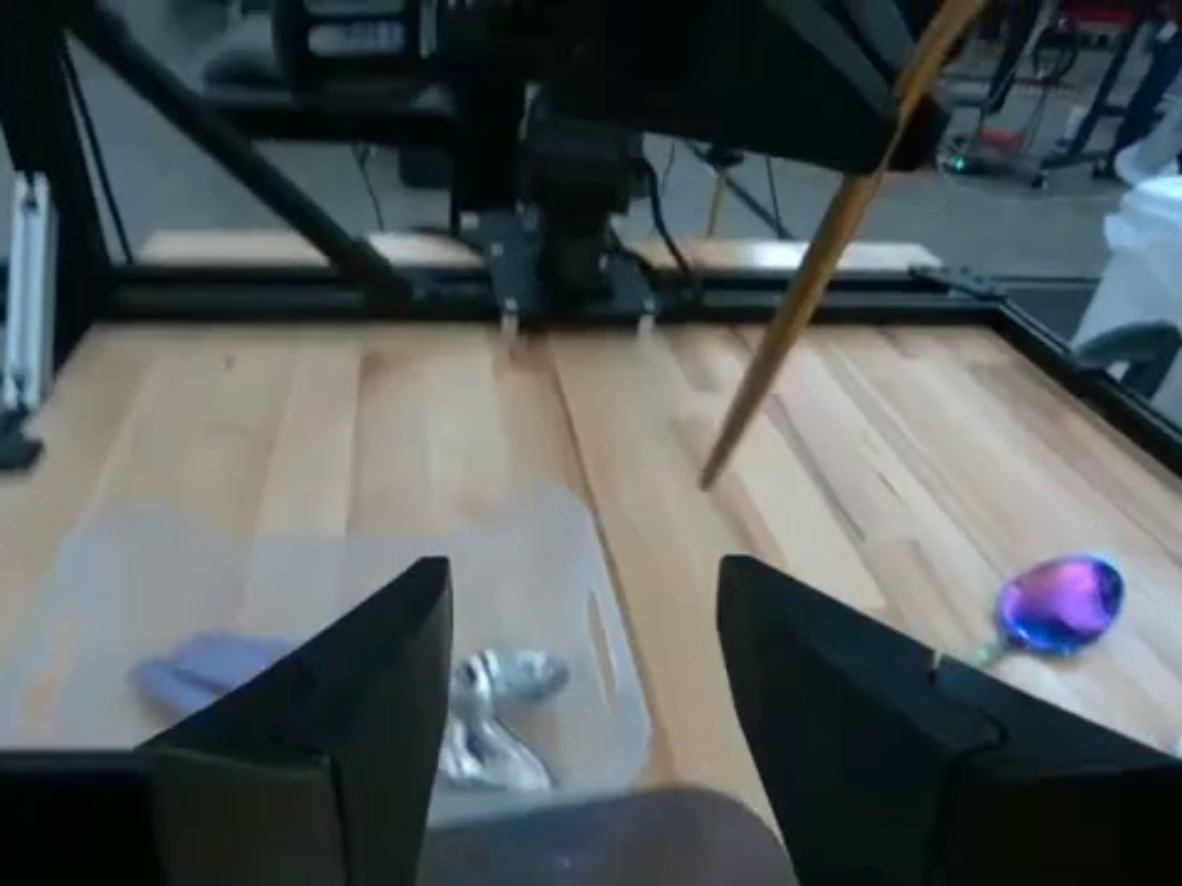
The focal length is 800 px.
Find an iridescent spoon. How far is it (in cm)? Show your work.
Location: (1060, 601)
Endpoints: (1040, 565), (1053, 655)
Size in the image = √((1053 − 1040)² + (655 − 565)²) = 91 px
Physical size ≈ 4.3 cm
Distance = focal length × physical size / size in the image = 800 × 4.3 / 91 = 37.8 cm
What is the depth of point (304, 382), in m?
0.54
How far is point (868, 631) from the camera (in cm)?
8.2
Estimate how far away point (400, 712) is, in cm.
7.4
